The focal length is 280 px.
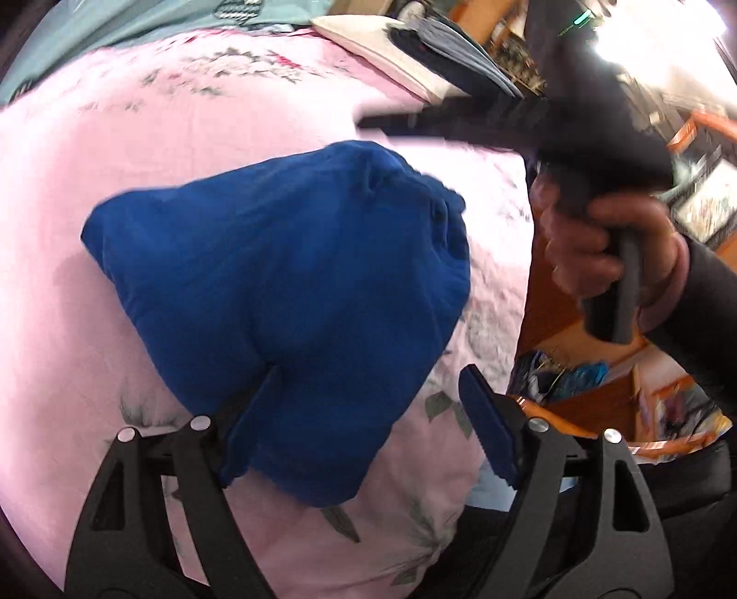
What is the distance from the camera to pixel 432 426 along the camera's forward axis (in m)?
0.14

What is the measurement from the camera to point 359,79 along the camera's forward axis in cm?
50.3

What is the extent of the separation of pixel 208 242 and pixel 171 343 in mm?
49

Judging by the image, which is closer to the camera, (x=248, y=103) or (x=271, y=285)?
(x=271, y=285)

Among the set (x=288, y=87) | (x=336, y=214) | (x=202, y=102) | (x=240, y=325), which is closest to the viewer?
(x=240, y=325)

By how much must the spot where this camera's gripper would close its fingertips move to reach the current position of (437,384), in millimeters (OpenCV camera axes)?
(39, 16, 21)

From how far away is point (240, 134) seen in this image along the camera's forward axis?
0.681 ft

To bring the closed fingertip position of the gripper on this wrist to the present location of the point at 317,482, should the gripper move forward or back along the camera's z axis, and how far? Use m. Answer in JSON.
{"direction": "back", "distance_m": 0.033}

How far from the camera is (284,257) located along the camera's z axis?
12.2 cm

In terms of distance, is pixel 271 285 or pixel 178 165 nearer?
pixel 271 285

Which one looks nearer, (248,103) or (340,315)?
(340,315)

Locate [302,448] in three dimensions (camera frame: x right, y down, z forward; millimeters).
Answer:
(-26, 60, 98)

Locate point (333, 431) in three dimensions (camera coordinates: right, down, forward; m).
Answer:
(-0.014, 0.054, 0.103)

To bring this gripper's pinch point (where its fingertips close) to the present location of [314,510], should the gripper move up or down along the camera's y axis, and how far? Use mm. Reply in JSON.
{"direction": "down", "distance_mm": 62}

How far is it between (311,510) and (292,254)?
0.12 m

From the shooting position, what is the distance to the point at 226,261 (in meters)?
0.11

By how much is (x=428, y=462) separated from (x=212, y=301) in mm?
127

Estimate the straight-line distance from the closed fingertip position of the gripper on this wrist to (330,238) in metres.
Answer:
0.06

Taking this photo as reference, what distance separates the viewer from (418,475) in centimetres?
11.9

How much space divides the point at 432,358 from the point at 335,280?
5.9 centimetres

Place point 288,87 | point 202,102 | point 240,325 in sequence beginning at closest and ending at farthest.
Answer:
point 240,325
point 202,102
point 288,87

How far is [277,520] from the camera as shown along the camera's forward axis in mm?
92

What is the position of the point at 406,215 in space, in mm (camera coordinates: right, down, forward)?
(21, -42, 148)

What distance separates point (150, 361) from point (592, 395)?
116.0cm

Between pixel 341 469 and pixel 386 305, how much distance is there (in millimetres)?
76

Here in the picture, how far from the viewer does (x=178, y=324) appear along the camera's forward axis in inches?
3.79

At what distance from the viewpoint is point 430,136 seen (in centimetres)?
11.4
